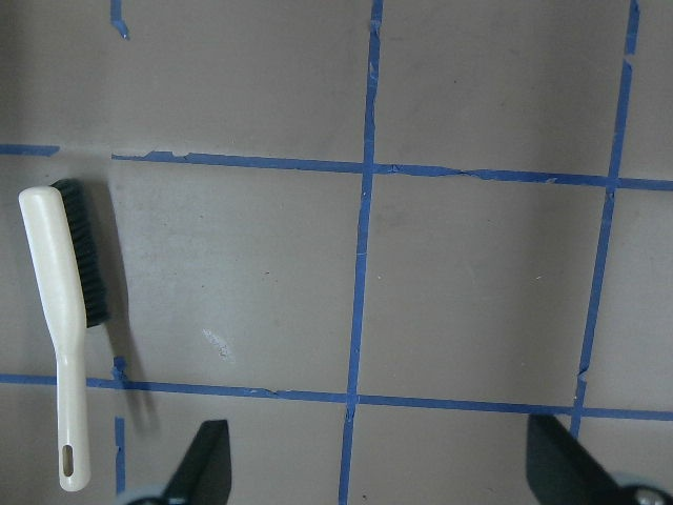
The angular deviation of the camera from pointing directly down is 10°.
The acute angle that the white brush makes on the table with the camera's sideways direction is 84°.
